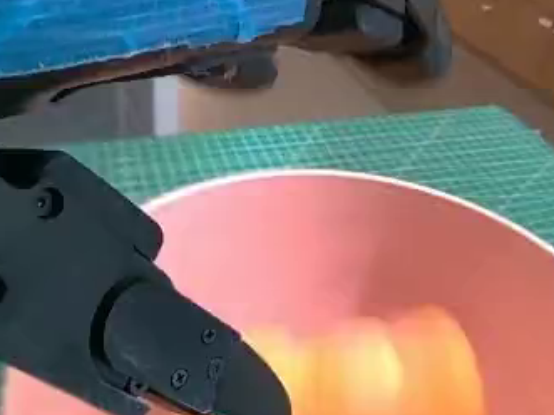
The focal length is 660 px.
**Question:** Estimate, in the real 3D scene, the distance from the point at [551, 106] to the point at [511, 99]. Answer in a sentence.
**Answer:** The Euclidean distance from the point at [551, 106] to the point at [511, 99] measures 5.0 inches.

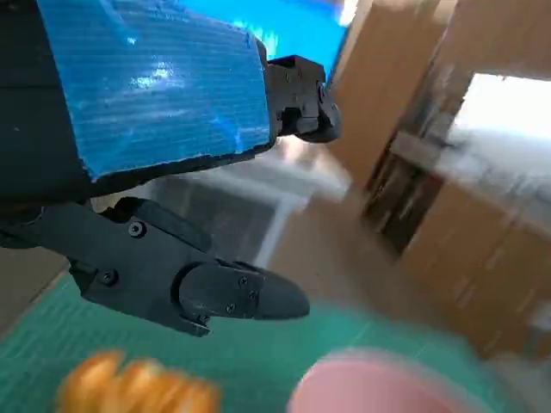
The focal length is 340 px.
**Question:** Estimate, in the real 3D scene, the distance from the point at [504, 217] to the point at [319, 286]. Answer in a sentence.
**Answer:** The Euclidean distance from the point at [504, 217] to the point at [319, 286] measures 42.7 inches.

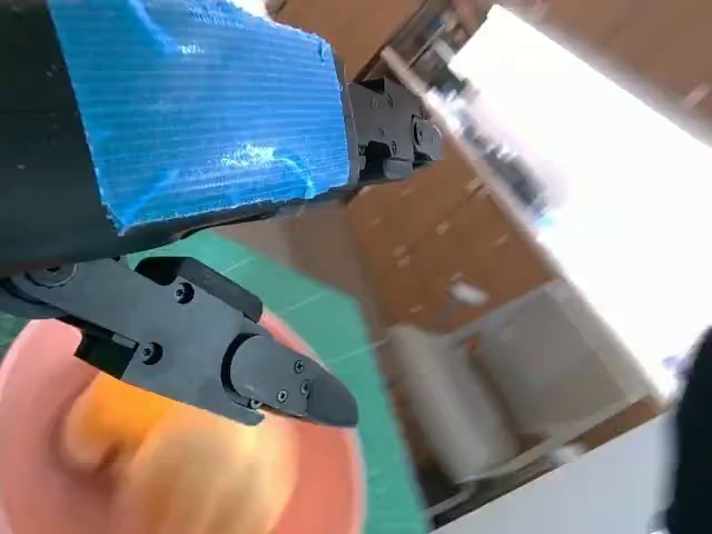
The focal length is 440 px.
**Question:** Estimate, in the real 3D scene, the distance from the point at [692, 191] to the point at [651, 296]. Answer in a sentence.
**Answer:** The Euclidean distance from the point at [692, 191] to the point at [651, 296] measures 17.8 inches.

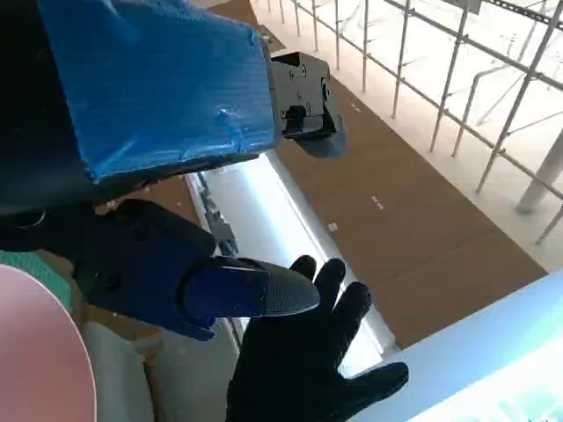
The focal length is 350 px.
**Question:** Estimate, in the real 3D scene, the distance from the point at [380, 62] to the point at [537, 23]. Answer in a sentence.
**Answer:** The Euclidean distance from the point at [380, 62] to the point at [537, 23] measures 56.9 inches.

